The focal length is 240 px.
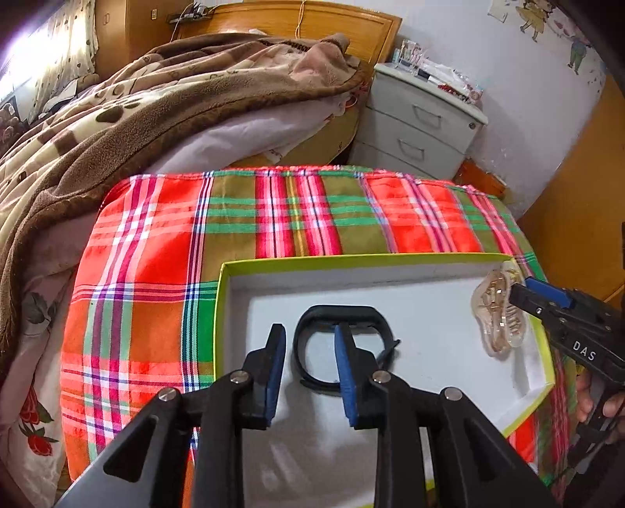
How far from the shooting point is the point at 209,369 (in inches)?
5.12

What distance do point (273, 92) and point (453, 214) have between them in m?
0.394

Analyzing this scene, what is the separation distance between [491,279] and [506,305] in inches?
1.34

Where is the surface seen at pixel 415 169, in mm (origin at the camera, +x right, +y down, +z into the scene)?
(384, -357, 751)

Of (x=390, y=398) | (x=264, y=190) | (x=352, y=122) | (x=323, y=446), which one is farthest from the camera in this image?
(x=352, y=122)

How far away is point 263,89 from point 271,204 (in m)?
0.348

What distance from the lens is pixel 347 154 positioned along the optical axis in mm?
830

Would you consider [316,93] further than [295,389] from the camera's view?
Yes

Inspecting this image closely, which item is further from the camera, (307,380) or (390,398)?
(307,380)

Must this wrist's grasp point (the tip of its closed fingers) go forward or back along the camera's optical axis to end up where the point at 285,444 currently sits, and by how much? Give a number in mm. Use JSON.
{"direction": "back", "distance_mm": 20}

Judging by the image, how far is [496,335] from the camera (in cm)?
15.0

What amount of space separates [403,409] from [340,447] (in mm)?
83

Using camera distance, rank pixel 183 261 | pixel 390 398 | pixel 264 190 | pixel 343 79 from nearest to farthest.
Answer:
pixel 390 398 < pixel 183 261 < pixel 264 190 < pixel 343 79

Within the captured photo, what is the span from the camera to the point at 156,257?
15.6cm

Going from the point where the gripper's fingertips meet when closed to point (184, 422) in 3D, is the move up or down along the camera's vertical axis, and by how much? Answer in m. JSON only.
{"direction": "down", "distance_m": 0.018}

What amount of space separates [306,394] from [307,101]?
52.7 centimetres

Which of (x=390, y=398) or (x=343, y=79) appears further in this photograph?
(x=343, y=79)

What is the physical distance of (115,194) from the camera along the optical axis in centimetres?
18.2

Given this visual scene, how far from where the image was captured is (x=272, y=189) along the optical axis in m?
0.218

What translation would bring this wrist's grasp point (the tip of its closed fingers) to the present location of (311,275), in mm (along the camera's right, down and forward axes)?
(2, -30, 28)

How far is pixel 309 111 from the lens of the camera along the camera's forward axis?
45.4cm

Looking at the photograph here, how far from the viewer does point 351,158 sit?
0.836m

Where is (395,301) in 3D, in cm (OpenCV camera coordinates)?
(6.6, 2.5, 17.4)

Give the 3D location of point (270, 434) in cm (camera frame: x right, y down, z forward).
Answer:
(-2.2, 9.5, 11.3)

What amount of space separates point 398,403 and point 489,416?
16.2 cm

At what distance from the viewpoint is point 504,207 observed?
311 millimetres

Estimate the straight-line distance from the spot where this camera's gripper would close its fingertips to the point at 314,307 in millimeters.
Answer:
19
